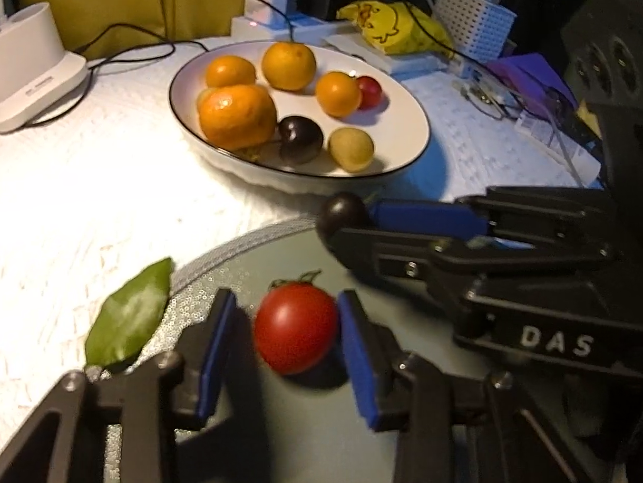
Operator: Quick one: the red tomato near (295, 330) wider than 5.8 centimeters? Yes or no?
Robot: No.
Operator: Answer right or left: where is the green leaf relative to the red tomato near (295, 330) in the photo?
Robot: Left.
